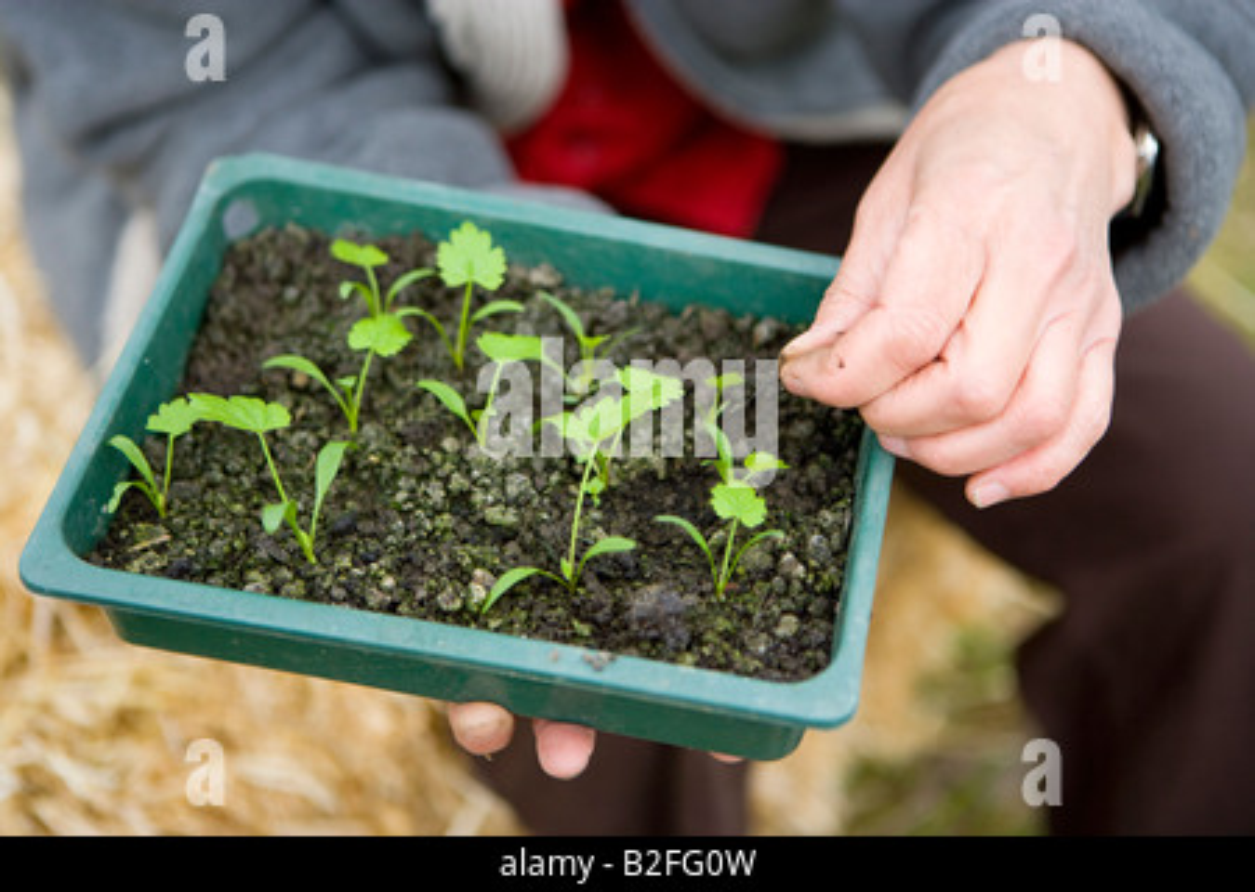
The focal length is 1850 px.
Is the breadth of the seedling @ 595,455 smaller than 2 centimetres? (yes/no)
Answer:
no
Can you measure the wristwatch @ 1144,168 to the green seed tray @ 430,642 (centimeters)? Answer in a sentence.
Answer:
The green seed tray @ 430,642 lies at a distance from the wristwatch @ 1144,168 of about 25.7 centimetres.
What is the longest measurement of the seedling @ 595,455 (centimeters)? Answer in a sentence.
Answer:
The physical length of the seedling @ 595,455 comes to roughly 7.8 centimetres.
